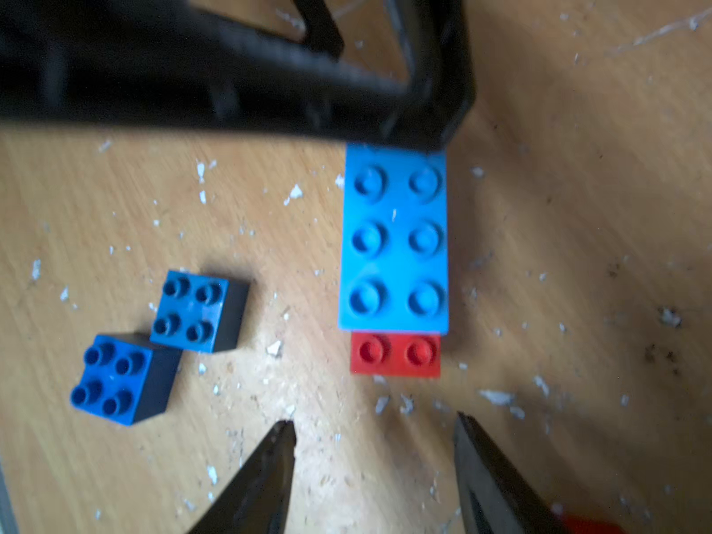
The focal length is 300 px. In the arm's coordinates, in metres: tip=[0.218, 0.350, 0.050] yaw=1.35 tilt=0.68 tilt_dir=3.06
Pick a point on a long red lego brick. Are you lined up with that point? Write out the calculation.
Long red lego brick: at (389, 354)
Where the gripper would land, going straight down: (376, 404)
Error right in the image ≈ 0.008 m
Error up in the image ≈ 0.023 m
Image right, in the arm's axes = (cos(yaw), sin(yaw)) = (cos(1.35), sin(1.35)) = (0.219, 0.976)
Image up, in the arm's axes = (-sin(yaw), cos(yaw)) = (-0.976, 0.219)
Move = error right × image right + error up × image up = 0.008 × (0.219, 0.976) + 0.023 × (-0.976, 0.219) = (-0.021, 0.013) m
Target = tip + move = (0.218, 0.350) + (-0.021, 0.013) = (0.197, 0.363) m
Length of the move = √((-0.021)² + 0.013²) = 0.025 m
Lined up (within 0.02 m)? 0.025 ≥ 0.02, so no
